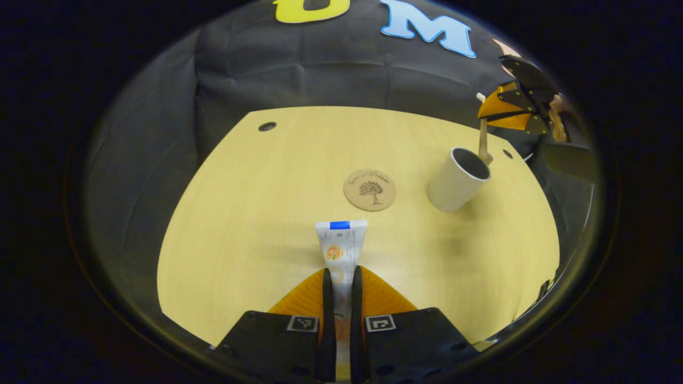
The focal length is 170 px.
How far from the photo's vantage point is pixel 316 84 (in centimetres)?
52.4

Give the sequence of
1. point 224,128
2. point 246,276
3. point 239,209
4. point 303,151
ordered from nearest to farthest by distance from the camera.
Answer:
point 246,276, point 239,209, point 303,151, point 224,128

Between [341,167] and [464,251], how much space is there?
374 millimetres

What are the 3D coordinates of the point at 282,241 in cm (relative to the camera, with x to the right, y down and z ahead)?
(-11.3, 10.3, 30.4)

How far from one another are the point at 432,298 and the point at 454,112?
768 millimetres

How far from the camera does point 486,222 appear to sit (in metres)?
0.32

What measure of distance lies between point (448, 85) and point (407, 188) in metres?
0.54

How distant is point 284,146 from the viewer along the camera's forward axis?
0.47 metres

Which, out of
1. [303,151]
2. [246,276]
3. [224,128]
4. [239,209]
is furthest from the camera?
[224,128]

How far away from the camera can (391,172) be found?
41.7cm

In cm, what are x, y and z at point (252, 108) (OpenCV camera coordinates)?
(-39.8, -44.2, 60.3)

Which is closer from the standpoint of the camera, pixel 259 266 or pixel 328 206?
pixel 259 266

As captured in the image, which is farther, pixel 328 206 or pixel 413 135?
pixel 413 135

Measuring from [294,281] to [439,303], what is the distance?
281 millimetres

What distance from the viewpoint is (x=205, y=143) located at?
730mm

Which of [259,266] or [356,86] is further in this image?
[356,86]

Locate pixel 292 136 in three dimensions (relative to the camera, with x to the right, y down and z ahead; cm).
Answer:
(-15.4, -21.2, 50.2)

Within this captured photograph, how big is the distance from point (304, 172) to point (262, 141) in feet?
0.75

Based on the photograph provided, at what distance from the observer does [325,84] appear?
0.52m

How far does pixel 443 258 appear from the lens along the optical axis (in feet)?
0.92

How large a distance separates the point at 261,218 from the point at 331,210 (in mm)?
153

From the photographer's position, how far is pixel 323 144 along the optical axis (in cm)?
47.4

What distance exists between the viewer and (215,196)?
360 mm
